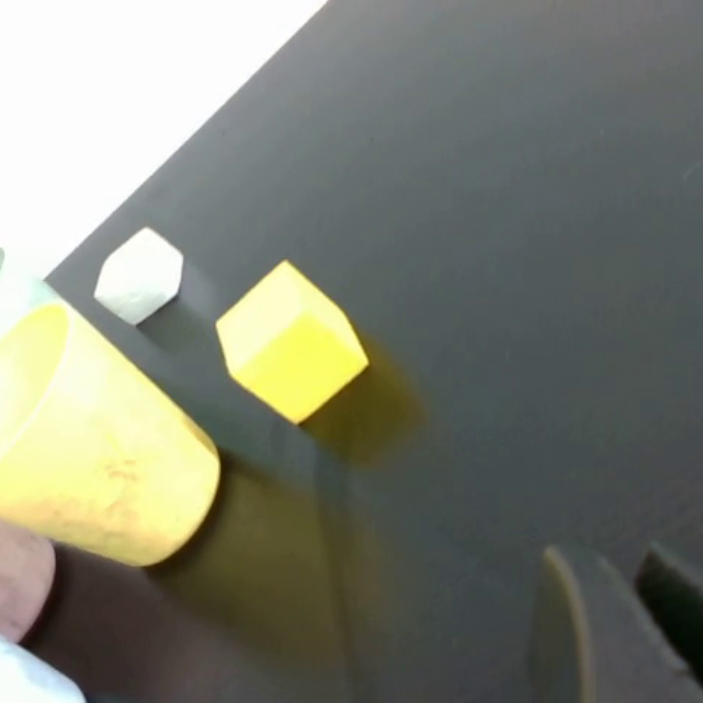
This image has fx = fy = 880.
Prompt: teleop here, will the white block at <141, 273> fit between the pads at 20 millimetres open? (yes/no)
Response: no

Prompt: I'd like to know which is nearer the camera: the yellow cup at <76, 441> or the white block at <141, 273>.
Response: yellow cup

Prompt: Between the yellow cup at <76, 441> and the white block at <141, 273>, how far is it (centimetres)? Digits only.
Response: 18.3

